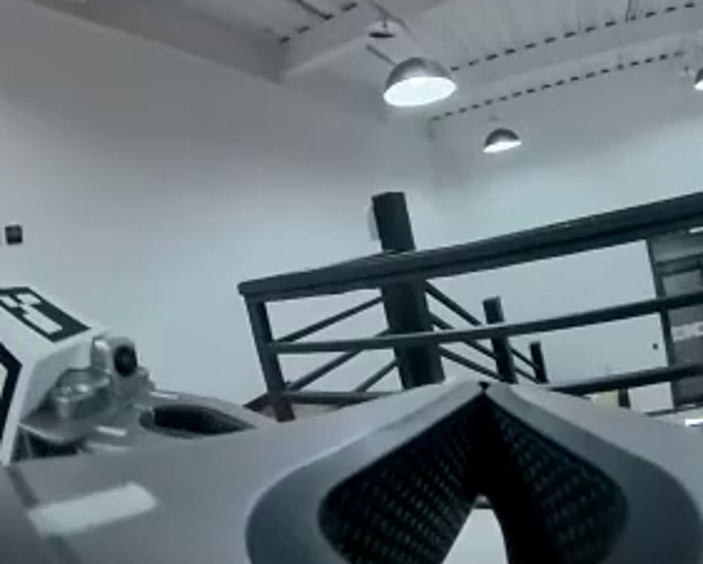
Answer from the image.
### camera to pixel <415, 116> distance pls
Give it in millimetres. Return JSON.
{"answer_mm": 5538}

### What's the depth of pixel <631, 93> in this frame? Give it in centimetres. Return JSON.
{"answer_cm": 414.6}

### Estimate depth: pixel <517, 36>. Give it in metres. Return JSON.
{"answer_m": 3.292}

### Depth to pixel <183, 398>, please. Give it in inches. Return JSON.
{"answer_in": 9.5}

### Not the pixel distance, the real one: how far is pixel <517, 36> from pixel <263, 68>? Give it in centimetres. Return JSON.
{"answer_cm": 272.8}

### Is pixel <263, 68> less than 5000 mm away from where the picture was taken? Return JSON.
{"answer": true}

